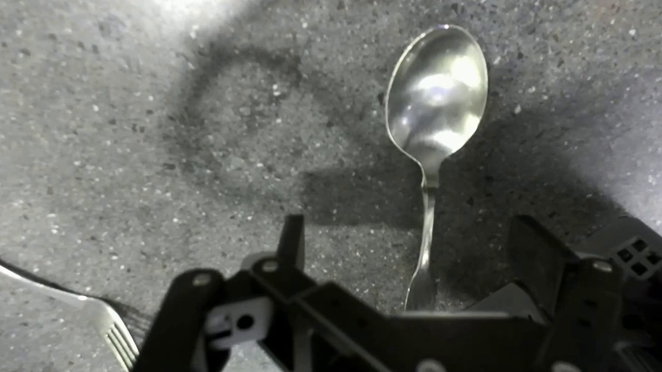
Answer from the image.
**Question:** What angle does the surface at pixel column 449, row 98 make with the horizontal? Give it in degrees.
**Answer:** 6

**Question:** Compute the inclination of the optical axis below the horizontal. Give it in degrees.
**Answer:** 61

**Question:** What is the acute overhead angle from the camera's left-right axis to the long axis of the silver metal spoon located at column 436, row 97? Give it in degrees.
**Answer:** 89

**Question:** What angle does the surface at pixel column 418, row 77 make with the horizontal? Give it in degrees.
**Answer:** 30

